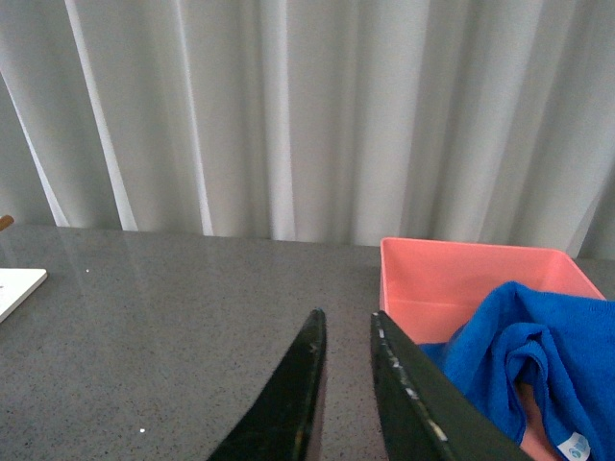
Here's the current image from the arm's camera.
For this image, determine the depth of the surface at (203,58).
The surface at (203,58) sits about 59 centimetres away.
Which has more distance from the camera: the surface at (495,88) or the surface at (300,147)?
I think the surface at (300,147).
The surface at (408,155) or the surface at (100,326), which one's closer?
The closer one is the surface at (100,326).
